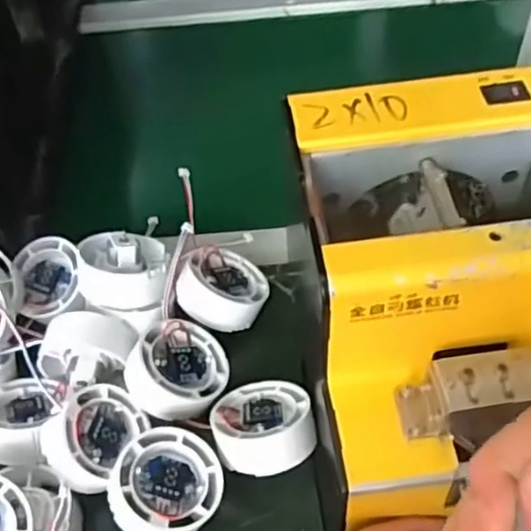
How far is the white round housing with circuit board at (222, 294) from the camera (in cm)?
42.0
